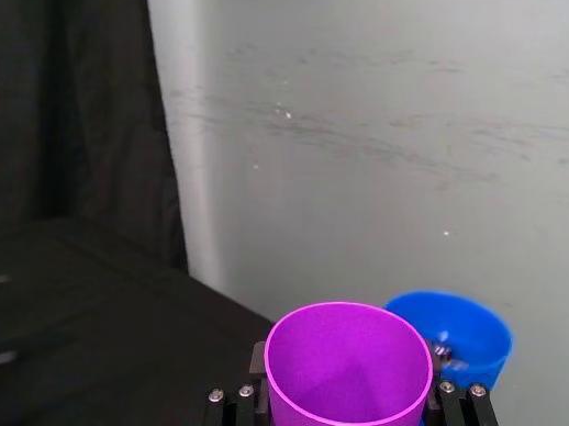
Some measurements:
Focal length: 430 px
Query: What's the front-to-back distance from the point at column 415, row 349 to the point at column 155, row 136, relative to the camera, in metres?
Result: 0.745 m
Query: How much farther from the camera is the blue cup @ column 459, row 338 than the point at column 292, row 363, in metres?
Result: 0.072 m
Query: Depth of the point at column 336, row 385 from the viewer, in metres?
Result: 0.166 m
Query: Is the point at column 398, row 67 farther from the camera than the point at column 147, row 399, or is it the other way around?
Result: the point at column 398, row 67
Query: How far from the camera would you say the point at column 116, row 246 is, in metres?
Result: 0.695 m
